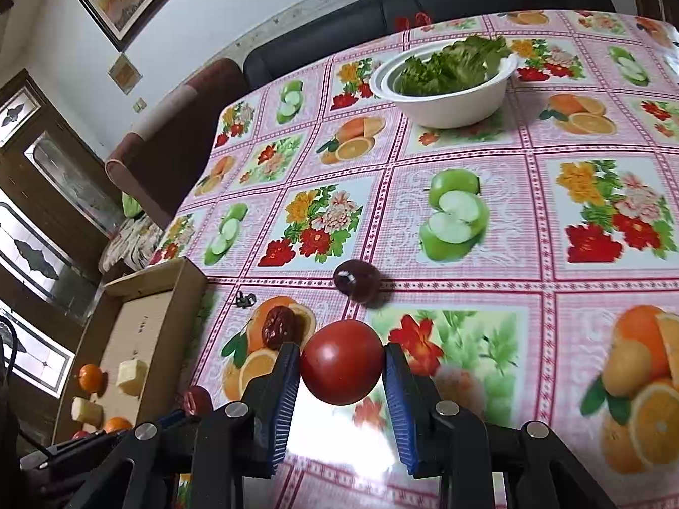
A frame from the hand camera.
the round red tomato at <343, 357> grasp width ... 1.3 inches
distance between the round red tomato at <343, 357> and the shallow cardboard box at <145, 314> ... 12.3 inches
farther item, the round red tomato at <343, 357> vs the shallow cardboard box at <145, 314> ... The shallow cardboard box
